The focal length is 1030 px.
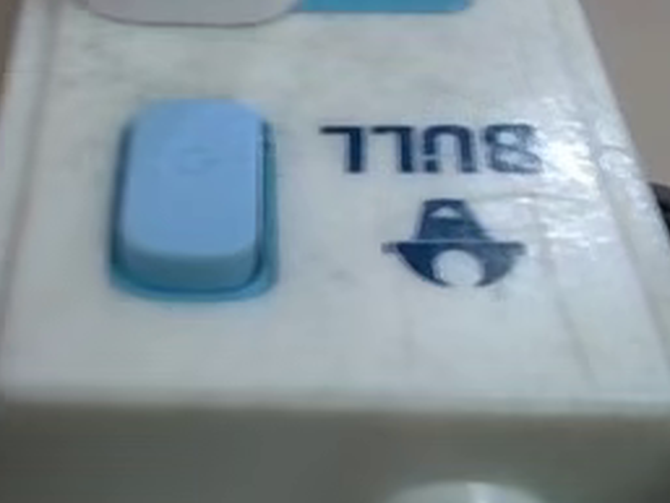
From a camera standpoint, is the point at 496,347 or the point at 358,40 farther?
the point at 358,40

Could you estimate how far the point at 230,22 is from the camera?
0.328 feet

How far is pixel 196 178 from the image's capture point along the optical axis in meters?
0.083

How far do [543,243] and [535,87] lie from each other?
0.019m

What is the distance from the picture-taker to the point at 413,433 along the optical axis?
0.257 ft

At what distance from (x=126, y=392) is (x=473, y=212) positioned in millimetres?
33

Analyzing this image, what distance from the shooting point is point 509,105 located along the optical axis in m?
0.097

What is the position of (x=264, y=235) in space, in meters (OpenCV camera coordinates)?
(-0.006, -0.001, 0.084)

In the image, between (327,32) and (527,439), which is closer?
(527,439)

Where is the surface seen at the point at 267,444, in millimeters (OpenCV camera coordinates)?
(-5, 14, 79)

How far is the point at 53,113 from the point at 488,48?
0.139 feet

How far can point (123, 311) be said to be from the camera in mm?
78

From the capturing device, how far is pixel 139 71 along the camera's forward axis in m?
0.095

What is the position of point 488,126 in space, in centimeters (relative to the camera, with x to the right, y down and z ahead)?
(1.3, -1.1, 9.5)

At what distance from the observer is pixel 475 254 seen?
8.6cm

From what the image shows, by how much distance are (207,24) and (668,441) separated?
2.15 inches

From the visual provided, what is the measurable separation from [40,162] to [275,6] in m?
0.029

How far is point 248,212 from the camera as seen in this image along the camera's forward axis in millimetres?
82

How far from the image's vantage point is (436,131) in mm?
94

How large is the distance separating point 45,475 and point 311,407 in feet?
0.072

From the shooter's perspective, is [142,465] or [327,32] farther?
[327,32]
